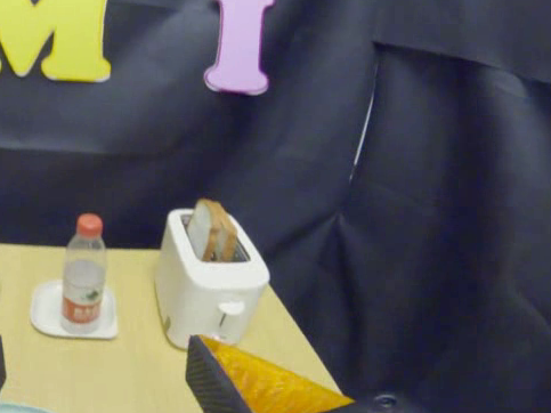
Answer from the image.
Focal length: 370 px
Point (57, 231) is at a depth of 0.703 metres.
The distance between the lens and point (65, 124) is 0.631 metres.
In this image, the depth of point (354, 116) is roughly 0.940 metres.
Point (237, 317) has a depth from the camera of 0.506 metres.
From where the picture was taken, point (232, 24) is about 0.728 metres away.
